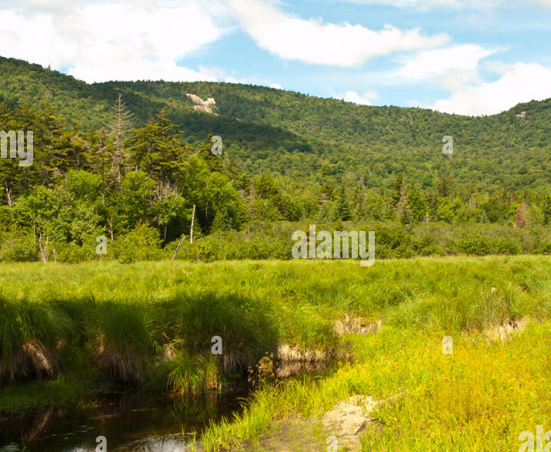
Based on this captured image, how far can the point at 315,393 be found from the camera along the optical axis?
10575mm

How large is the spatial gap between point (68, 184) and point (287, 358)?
47.8 m

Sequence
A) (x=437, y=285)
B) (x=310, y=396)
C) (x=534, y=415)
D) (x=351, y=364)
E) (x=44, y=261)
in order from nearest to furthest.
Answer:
(x=534, y=415) < (x=310, y=396) < (x=351, y=364) < (x=437, y=285) < (x=44, y=261)

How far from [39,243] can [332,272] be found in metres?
35.2

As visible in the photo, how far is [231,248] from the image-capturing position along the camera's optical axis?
46.5 m

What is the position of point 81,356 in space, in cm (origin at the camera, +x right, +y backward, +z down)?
(-453, -1366, 312)

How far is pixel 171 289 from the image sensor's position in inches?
697

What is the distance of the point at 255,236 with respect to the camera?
53.8m

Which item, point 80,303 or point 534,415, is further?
point 80,303

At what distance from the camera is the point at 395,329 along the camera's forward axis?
51.8 feet

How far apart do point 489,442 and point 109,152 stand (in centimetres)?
6095

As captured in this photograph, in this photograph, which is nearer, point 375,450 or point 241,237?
point 375,450

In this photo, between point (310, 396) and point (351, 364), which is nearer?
point (310, 396)

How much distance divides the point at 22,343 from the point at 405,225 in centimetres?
5482

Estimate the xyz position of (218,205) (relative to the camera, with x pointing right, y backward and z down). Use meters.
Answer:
(-6.42, -66.81, -2.14)

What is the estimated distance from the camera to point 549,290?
18595mm

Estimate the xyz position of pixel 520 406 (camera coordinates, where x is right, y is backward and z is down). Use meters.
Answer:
(3.40, -7.37, 2.49)

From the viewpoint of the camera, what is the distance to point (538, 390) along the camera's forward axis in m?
7.83

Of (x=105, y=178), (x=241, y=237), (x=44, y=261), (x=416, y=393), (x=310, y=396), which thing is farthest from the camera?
(x=105, y=178)

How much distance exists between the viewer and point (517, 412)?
7.17m

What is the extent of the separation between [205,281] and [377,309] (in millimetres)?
6089

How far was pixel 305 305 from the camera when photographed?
56.9 ft

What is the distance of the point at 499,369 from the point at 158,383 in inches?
307
